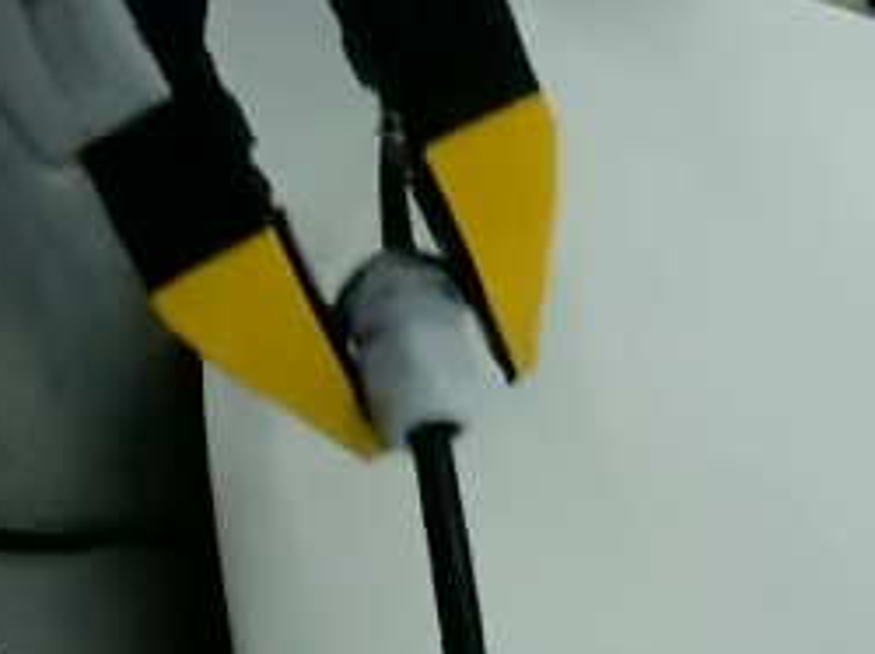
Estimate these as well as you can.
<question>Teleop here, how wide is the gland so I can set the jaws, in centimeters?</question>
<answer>About 2.0 centimeters.</answer>
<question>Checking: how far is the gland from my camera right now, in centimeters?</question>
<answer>About 11.4 centimeters.</answer>
